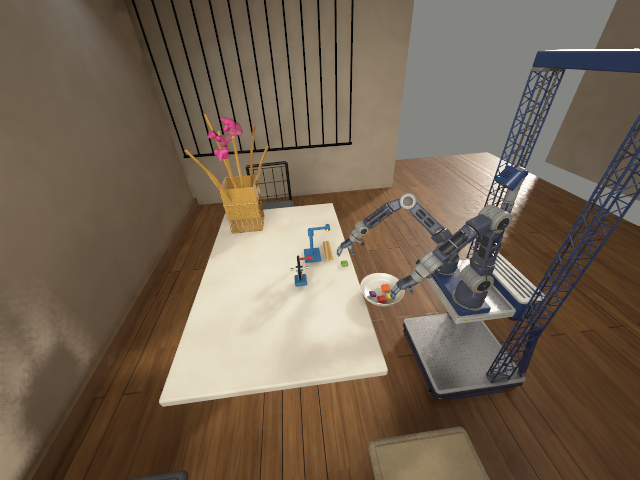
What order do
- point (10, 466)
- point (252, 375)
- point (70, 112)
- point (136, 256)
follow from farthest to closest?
point (136, 256)
point (70, 112)
point (10, 466)
point (252, 375)

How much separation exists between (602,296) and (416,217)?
93.25 inches

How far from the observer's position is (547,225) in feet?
11.52

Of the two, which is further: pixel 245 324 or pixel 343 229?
pixel 343 229

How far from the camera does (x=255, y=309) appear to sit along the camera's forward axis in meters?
1.59

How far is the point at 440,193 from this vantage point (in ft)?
14.43

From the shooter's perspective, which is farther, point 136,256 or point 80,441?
point 136,256

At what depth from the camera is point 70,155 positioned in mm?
2048

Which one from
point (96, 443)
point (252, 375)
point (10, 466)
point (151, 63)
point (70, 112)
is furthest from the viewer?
point (151, 63)

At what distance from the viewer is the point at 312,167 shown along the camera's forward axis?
4.32m

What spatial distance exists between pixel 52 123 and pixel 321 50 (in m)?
2.94

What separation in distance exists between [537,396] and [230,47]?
4.58 meters

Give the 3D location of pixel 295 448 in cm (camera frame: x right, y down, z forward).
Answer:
(-15.2, 129.2, 166.4)

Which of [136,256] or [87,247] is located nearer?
[87,247]

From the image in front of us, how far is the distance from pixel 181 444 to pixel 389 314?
1.80 metres

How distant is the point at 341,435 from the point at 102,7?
425.4 centimetres

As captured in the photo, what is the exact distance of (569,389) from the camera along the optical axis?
73.62 inches

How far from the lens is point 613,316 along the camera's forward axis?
91.99 inches

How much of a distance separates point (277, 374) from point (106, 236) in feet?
6.84

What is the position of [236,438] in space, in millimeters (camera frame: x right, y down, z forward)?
(-535, 1273, 1721)

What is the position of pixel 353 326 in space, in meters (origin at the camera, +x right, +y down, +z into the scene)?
(0.183, 0.471, 1.463)

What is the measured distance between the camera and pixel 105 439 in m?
1.75

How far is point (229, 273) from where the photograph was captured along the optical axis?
1.86 meters
